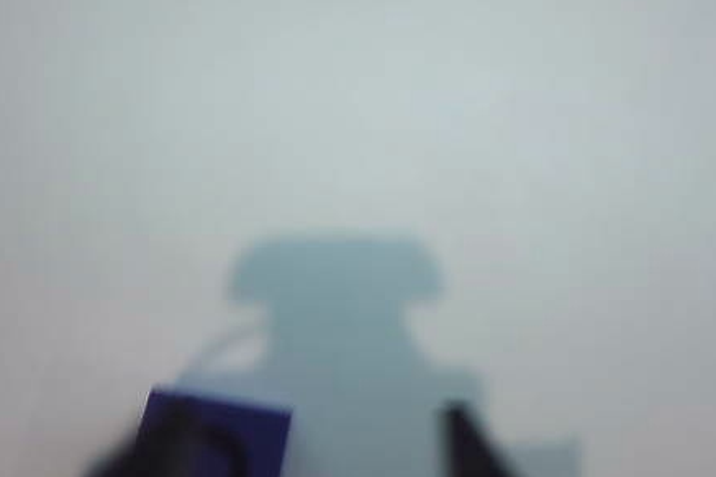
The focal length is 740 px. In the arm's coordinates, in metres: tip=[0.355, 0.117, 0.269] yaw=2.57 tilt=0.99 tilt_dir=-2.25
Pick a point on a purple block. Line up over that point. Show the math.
Purple block: pixel (238, 469)
Spot straight below the gripper: (287, 460)
Offset right in the picture ≈ -0.017 m
Offset up in the picture ≈ -0.004 m
Picture right, in the arm's axes = (cos(yaw), sin(yaw)) = (cos(2.57), sin(2.57)) = (-0.841, 0.541)
Picture up, in the arm's axes = (-sin(yaw), cos(yaw)) = (-0.541, -0.841)
Move = offset right · picture right + offset up · picture up = -0.017 · (-0.841, 0.541) + (-0.004) · (-0.541, -0.841) = (0.016, -0.006) m
Goal = tip + move = (0.355, 0.117) + (0.016, -0.006) = (0.371, 0.111) m
Distance to move = √(0.016² + (-0.006)²) = 0.017 m
Lined up to begin with (within 0.02 m)? 0.017 < 0.02, so yes
